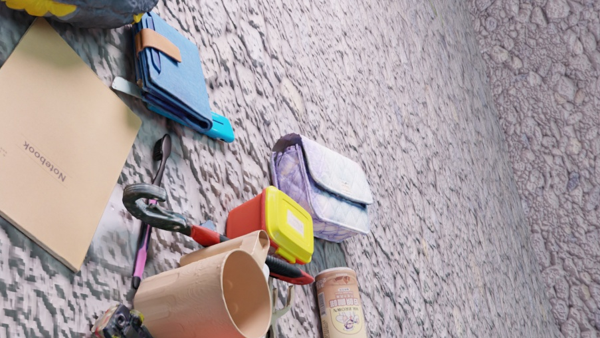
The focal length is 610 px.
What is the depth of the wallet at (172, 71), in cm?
69.3
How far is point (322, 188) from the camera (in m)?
0.867
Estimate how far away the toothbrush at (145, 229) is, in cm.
62.9
